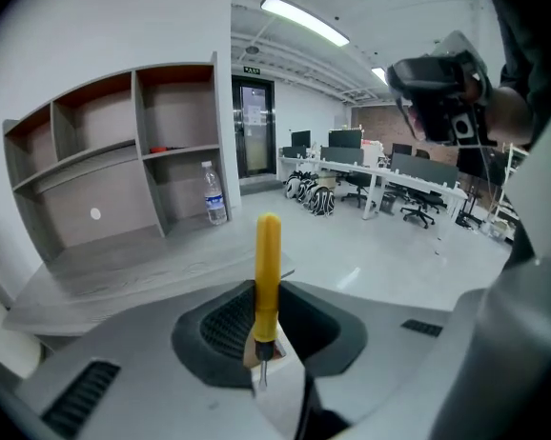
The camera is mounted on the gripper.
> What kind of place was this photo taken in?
An office with desks and monitors
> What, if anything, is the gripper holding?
The gripper is holding a screwdriver with a yellow handle.
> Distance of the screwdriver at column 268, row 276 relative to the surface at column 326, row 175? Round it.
2.8 m
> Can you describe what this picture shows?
A gripper holds a yellow-handled screwdriver in front of a grey desk with shelves and a water bottle, with office desks, monitors and chairs in the background.
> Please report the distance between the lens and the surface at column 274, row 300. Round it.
0.1 m
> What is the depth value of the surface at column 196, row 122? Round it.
0.4 m
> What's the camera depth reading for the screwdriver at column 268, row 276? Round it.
0.1 m
